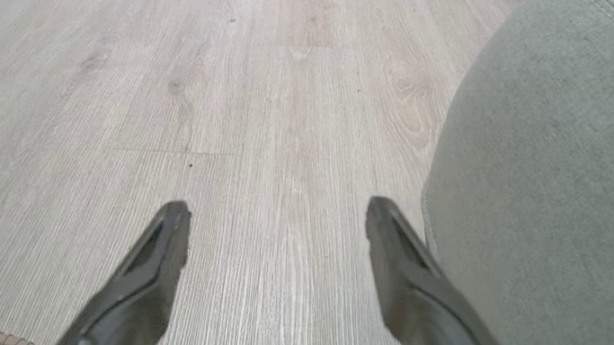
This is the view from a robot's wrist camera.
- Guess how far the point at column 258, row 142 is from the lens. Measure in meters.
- 0.658 metres
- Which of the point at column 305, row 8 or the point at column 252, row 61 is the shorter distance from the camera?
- The point at column 252, row 61
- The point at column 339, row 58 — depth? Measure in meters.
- 0.833 metres
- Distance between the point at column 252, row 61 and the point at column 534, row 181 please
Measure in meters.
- 0.637 metres
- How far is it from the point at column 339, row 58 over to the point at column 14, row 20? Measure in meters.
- 0.683 metres
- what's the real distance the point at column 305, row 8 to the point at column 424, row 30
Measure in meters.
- 0.259 metres
